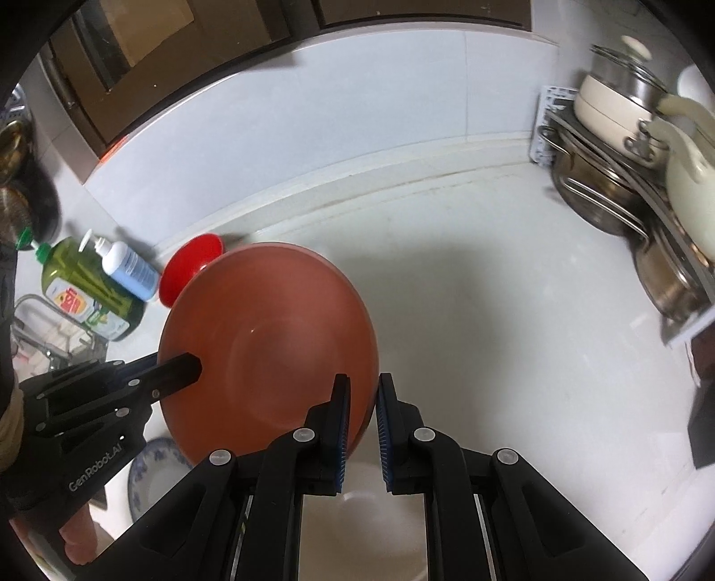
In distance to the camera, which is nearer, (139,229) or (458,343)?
(458,343)

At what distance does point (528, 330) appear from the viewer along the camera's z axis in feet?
0.837

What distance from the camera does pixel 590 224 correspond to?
0.983 ft

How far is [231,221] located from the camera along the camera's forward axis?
374mm

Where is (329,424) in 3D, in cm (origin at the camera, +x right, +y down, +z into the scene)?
(-1.0, 3.8, 8.3)

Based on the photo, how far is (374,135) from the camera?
0.325 metres

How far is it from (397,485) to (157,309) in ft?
1.580

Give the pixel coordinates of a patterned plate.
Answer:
[152,474]

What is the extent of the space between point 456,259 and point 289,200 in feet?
0.816

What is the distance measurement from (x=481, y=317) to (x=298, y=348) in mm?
202

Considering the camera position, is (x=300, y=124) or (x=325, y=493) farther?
(x=300, y=124)

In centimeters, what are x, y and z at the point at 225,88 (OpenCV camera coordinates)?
(-15.7, -25.5, 21.4)

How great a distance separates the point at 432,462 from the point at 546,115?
1.582ft

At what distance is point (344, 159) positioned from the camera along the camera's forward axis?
0.350 meters

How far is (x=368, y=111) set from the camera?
29.3 cm

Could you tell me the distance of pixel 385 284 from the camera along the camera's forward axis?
12.38 inches

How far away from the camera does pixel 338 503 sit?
0.212m

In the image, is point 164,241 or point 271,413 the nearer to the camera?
point 271,413
